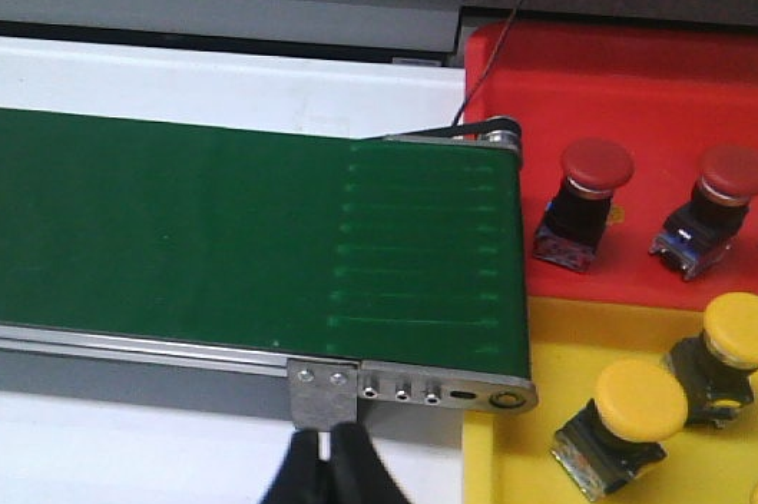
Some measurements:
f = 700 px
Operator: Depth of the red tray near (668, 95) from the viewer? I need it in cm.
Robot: Approximately 52.4 centimeters.
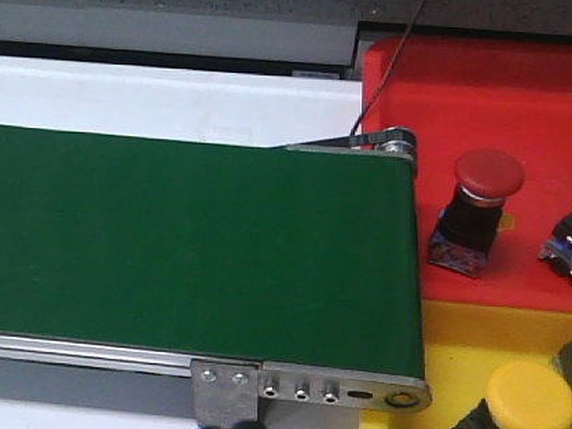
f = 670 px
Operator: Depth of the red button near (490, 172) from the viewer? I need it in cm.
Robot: Approximately 37.8 centimeters.
